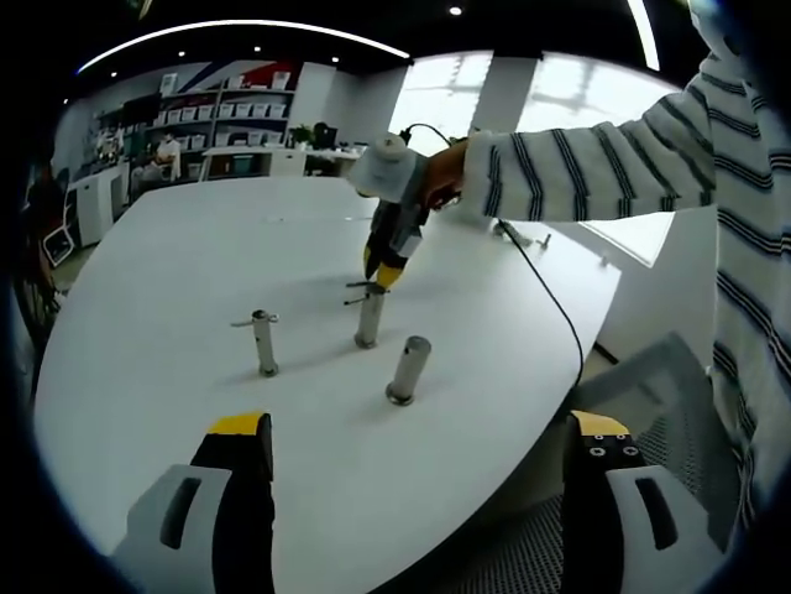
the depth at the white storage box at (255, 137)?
About 3451 mm.
